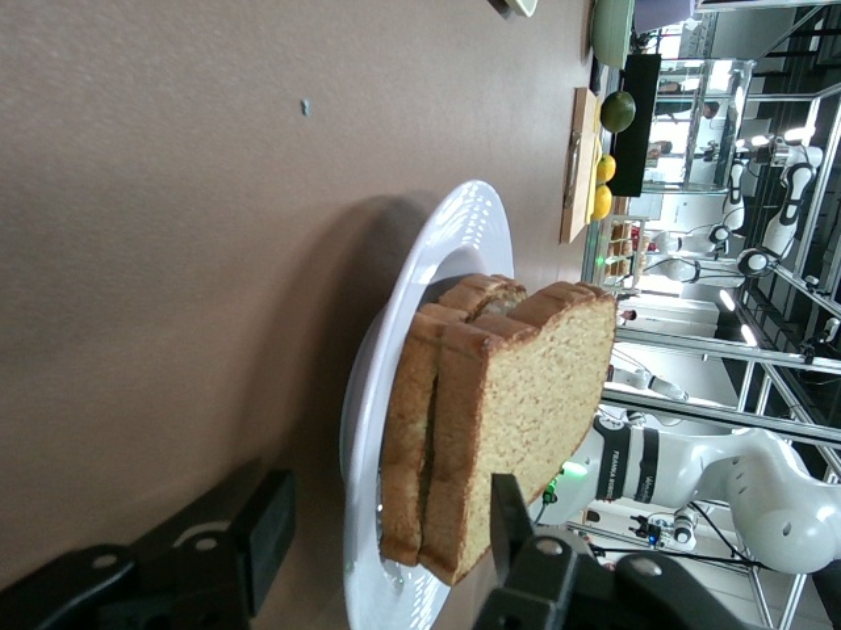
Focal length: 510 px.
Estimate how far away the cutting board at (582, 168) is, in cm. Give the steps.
True size ≈ 23.7 cm
Opposite edges: (575, 237), (591, 92)
Size in pixels = √((591 − 575)² + (237 − 92)²) = 146 px
Depth = focal length × true size ÷ size in pixels = 510 × 23.7 ÷ 146 = 82.8 cm
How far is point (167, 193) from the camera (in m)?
0.114
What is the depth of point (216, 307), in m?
0.133
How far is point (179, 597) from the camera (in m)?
0.089
